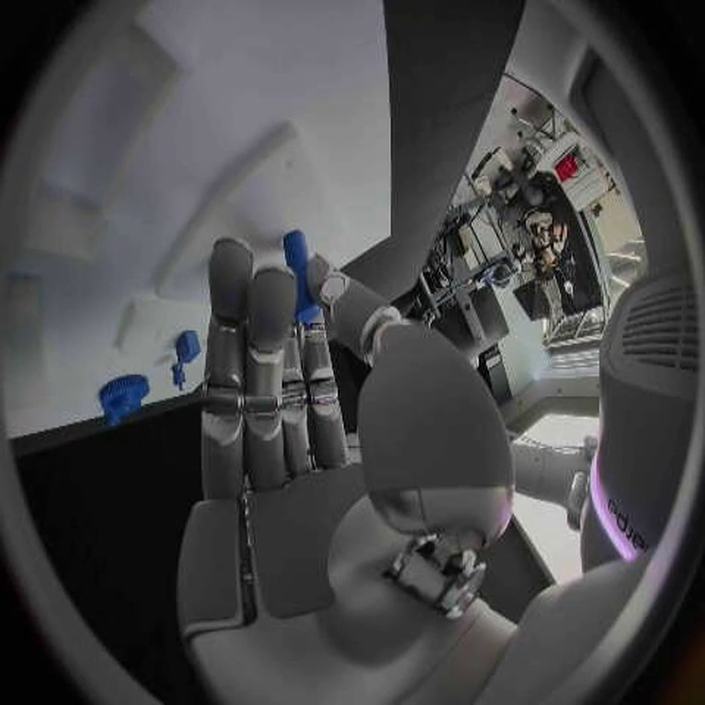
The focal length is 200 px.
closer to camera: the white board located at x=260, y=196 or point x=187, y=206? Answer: point x=187, y=206
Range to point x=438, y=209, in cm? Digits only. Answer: 20.9
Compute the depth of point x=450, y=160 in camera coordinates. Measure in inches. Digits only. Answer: 5.3
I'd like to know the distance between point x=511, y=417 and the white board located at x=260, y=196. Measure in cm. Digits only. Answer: 375.7
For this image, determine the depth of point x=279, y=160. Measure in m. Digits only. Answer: 0.074
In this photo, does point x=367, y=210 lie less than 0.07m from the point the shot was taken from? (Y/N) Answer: N
